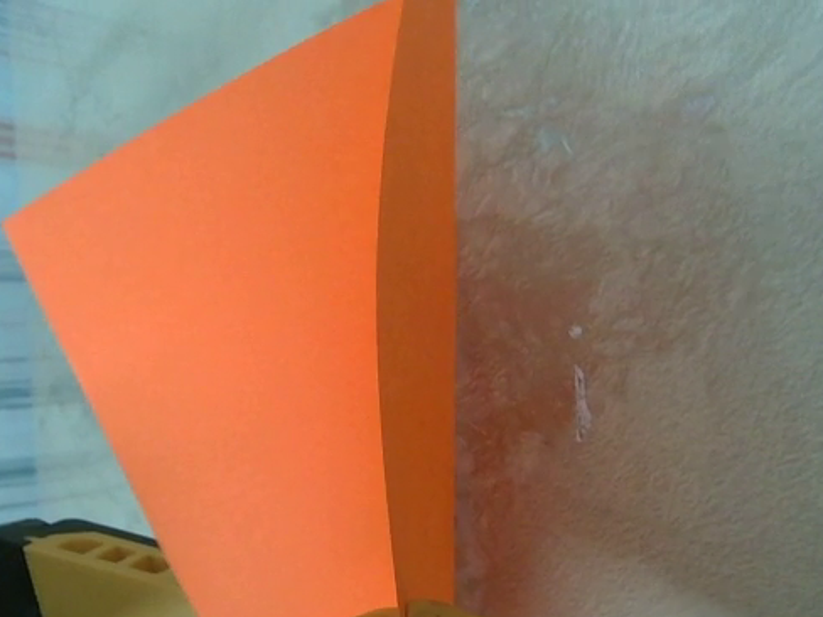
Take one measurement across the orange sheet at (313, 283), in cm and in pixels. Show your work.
Real size ≈ 9.3 cm
Opposite edges: (217, 91), (452, 561)
Size in pixels = √((452 − 217)² + (561 − 91)²) = 525 px
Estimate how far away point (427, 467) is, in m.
0.119
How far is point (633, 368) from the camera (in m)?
0.103
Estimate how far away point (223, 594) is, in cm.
11.9
